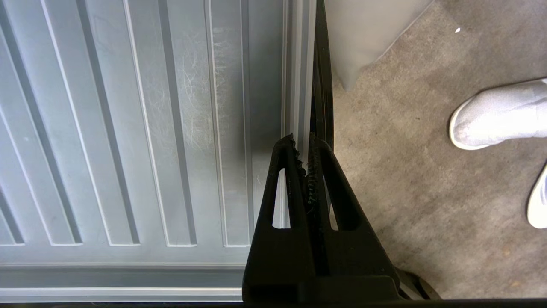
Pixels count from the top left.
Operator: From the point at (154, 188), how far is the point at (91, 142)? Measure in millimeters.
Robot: about 48 mm
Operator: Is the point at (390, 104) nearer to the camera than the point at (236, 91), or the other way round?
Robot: the point at (236, 91)
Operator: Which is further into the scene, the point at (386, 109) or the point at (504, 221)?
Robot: the point at (504, 221)
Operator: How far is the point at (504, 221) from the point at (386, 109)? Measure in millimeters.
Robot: about 413 mm
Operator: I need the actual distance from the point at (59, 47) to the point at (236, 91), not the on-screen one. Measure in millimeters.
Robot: about 98 mm
